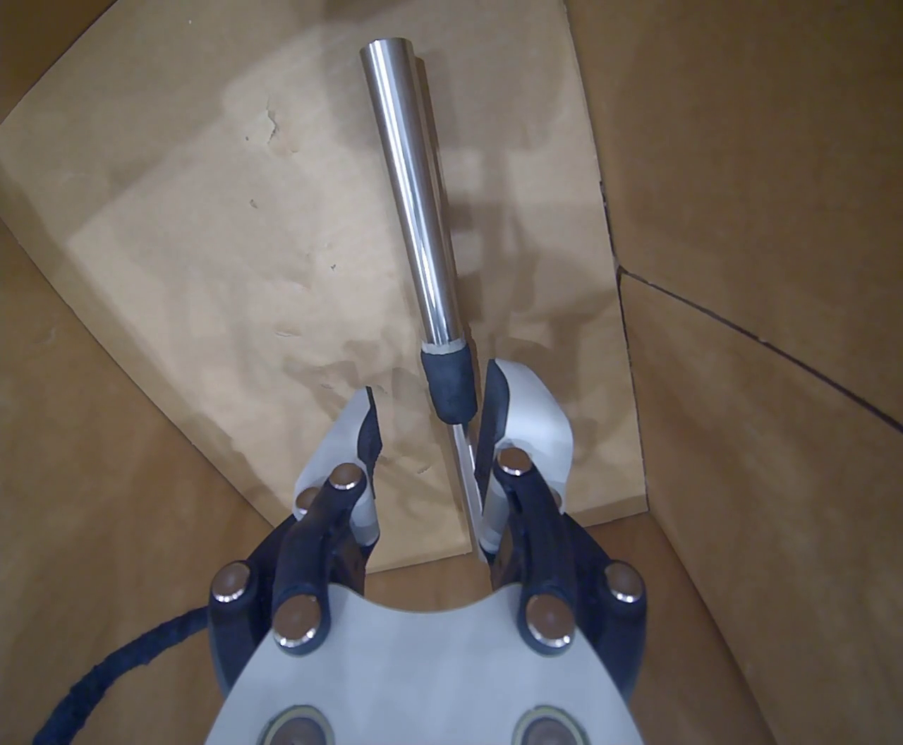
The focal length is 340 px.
Checking: how far is the metal tube seen at (417, 206) from the black collar seen at (448, 389)?
A) 6.9 centimetres
B) 13.9 centimetres
Answer: A) 6.9 centimetres
How wide does the hand have to open to take the black collar seen at (448, 389)?
A) 1.9 centimetres
B) 3.0 centimetres
Answer: A) 1.9 centimetres
